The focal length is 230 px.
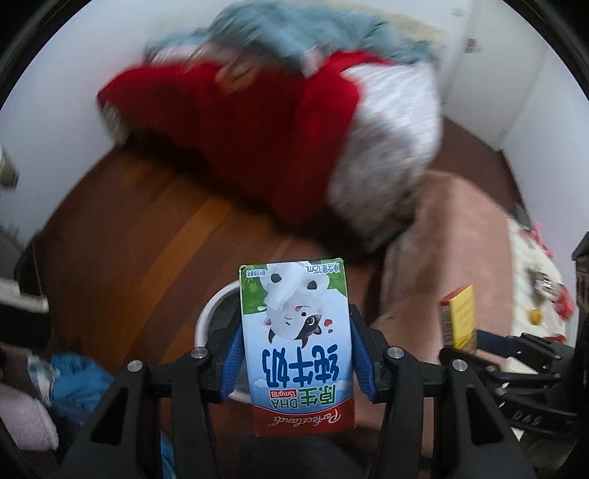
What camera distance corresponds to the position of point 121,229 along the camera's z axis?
31.02 inches

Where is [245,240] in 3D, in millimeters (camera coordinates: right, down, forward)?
(-188, -37, 812)

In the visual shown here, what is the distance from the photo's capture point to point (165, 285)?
27.61 inches

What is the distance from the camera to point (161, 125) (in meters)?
0.748

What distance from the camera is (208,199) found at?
2.921 ft

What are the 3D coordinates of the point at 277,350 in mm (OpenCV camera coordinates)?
(-8, 41, 87)

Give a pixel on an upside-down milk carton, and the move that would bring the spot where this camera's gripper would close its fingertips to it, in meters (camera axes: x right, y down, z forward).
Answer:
(295, 346), offset (-0.001, 0.004, -0.045)

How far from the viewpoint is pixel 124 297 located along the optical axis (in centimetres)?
65.8

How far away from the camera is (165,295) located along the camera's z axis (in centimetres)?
68.5

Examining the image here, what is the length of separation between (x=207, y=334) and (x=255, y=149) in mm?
527

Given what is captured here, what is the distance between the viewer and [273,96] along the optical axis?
48.9cm

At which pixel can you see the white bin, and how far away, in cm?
(210, 313), 42.0 cm

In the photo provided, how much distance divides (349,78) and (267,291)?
61.7 centimetres

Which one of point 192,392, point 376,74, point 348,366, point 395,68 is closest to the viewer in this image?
point 192,392

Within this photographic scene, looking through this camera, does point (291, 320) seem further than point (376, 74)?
No

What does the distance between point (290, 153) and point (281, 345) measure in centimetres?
57.1

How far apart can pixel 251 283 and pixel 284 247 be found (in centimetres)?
71.8

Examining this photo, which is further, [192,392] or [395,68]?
[395,68]

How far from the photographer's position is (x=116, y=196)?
0.871 meters
